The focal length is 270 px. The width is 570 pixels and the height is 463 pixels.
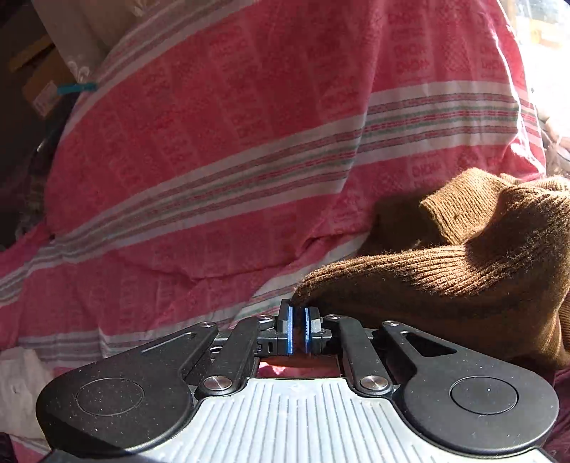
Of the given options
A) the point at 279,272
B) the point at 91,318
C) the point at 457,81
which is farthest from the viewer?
the point at 91,318

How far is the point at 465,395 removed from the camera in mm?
49

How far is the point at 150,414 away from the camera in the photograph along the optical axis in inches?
1.78

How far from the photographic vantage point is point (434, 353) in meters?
0.076

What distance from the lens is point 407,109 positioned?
230 mm

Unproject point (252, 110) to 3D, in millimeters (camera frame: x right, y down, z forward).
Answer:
(-46, -139, 254)

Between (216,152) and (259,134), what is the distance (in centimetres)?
6.0

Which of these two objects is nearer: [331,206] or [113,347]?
[331,206]

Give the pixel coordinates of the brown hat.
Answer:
(445, 270)

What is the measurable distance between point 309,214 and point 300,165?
0.203 feet

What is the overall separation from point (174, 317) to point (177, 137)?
27.6cm

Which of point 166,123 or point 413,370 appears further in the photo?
point 166,123

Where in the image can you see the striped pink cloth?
(231, 142)

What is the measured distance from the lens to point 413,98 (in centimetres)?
22.1

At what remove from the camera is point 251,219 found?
0.346 metres

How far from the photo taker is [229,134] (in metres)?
0.277

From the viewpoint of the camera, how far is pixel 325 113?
0.239m

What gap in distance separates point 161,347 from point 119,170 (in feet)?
1.156

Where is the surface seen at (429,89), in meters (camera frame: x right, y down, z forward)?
(0.135, -0.154, 0.212)
